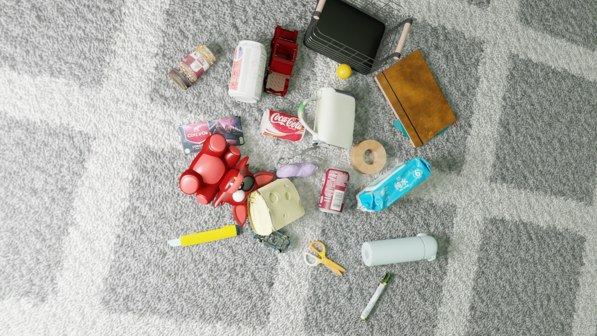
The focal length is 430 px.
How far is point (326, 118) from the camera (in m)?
1.05
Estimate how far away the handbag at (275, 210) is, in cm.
103.6
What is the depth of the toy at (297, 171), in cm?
108.5
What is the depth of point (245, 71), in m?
1.01
